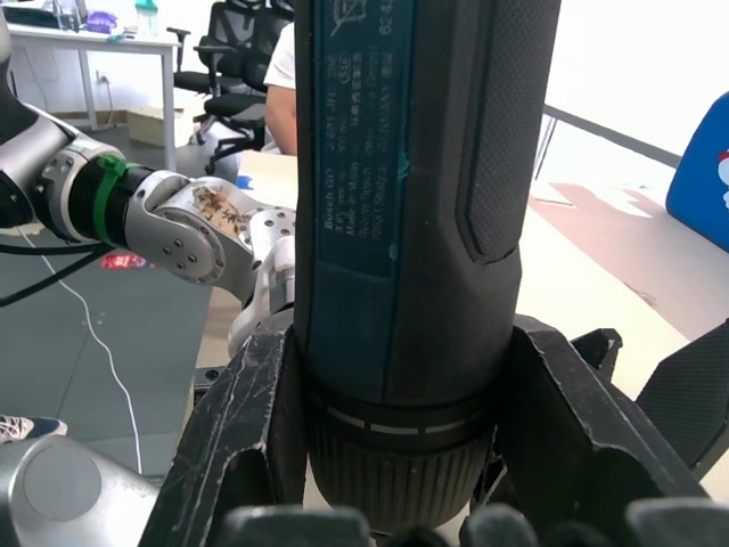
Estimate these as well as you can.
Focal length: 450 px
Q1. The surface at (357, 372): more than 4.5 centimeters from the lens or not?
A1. yes

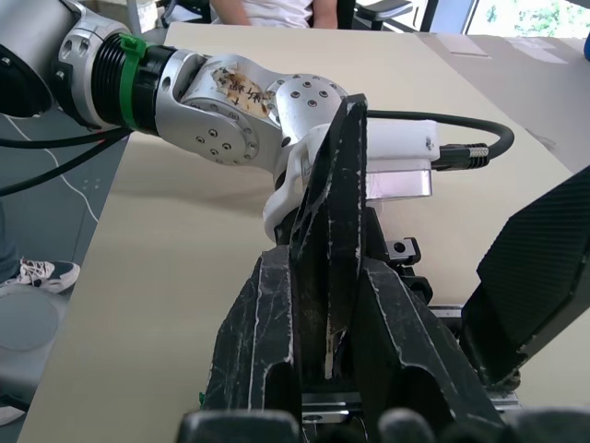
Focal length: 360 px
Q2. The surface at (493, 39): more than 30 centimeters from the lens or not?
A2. yes

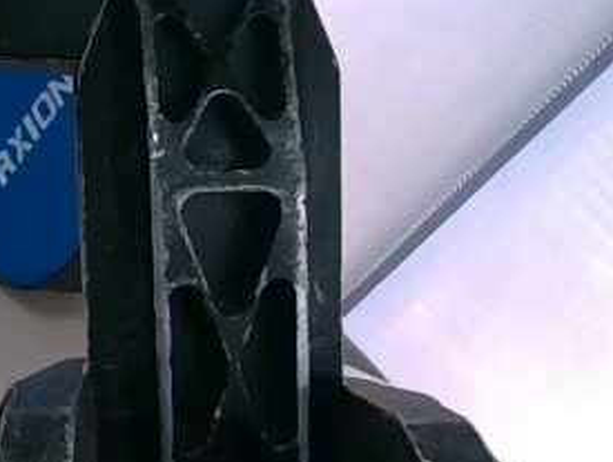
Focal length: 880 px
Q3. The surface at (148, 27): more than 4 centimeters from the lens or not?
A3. yes

